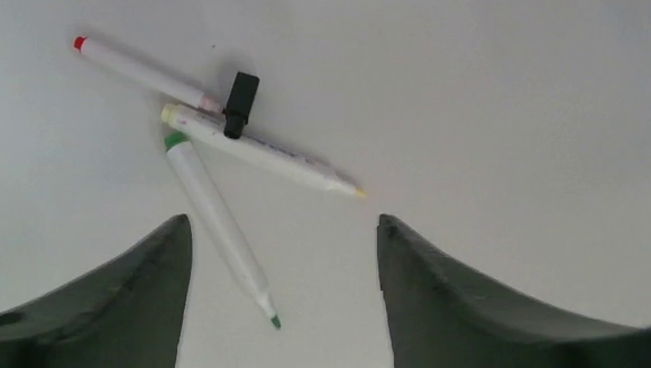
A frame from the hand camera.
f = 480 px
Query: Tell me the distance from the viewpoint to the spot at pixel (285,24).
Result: The spot at pixel (285,24) sits about 251 millimetres away.
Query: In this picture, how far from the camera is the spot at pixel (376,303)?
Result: Looks like 257 millimetres.
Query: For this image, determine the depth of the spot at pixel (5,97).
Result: I'd say 233 millimetres.
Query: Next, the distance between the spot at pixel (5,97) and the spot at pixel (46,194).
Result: ~55 millimetres
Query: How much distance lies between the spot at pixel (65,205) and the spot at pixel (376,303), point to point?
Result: 168 millimetres or so.
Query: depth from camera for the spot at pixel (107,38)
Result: The depth is 239 millimetres.
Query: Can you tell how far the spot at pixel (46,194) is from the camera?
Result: The camera is 236 millimetres from the spot at pixel (46,194).
